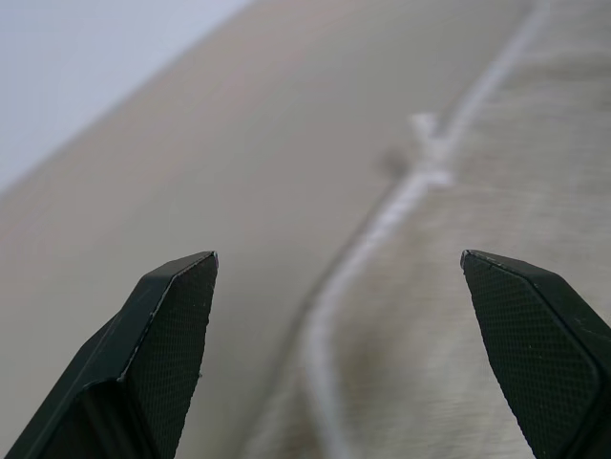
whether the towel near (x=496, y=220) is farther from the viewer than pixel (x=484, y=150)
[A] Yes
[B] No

[B] No

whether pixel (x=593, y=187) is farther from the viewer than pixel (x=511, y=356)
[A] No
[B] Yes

[B] Yes

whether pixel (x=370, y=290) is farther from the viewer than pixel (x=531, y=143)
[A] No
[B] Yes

[A] No

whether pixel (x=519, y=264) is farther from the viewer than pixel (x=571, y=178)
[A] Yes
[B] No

[B] No

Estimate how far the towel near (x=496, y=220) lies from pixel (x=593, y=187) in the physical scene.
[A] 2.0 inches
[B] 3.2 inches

[A] 2.0 inches

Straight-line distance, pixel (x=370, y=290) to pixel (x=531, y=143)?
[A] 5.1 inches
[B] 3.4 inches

[A] 5.1 inches

